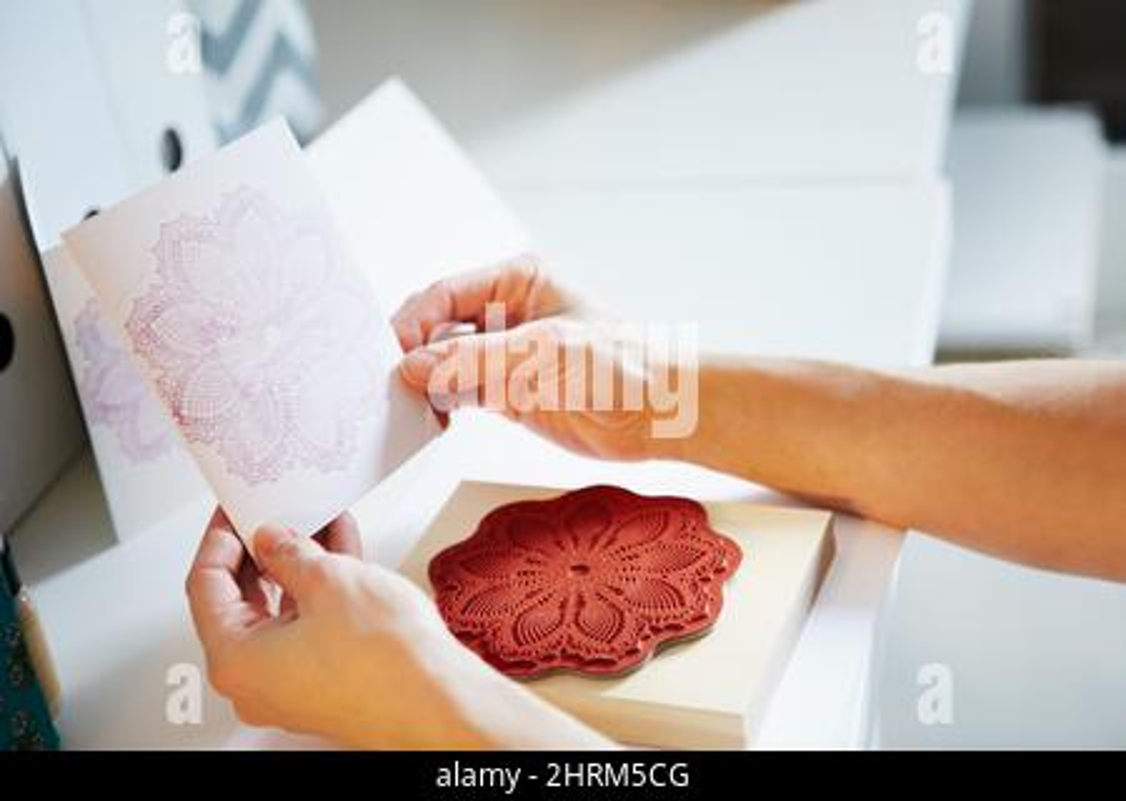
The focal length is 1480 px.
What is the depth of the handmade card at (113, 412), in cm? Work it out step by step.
Edges: (40, 256), (168, 514)
Real size ≈ 18.0 cm
Apparent size = √((168 − 40)² + (514 − 256)²) = 288 px
Distance = focal length × real size ÷ apparent size = 1480 × 18.0 ÷ 288 = 92.5 cm
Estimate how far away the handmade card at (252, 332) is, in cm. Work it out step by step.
Edges: (174, 173), (350, 507)
Real size ≈ 20.7 cm
Apparent size = √((350 − 174)² + (507 − 173)²) = 378 px
Distance = focal length × real size ÷ apparent size = 1480 × 20.7 ÷ 378 = 81.0 cm
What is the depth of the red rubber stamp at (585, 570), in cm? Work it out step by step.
Edges: (428, 572), (740, 564)
Real size ≈ 16.4 cm
Apparent size = √((740 − 428)² + (572 − 564)²) = 312 px
Distance = focal length × real size ÷ apparent size = 1480 × 16.4 ÷ 312 = 77.8 cm
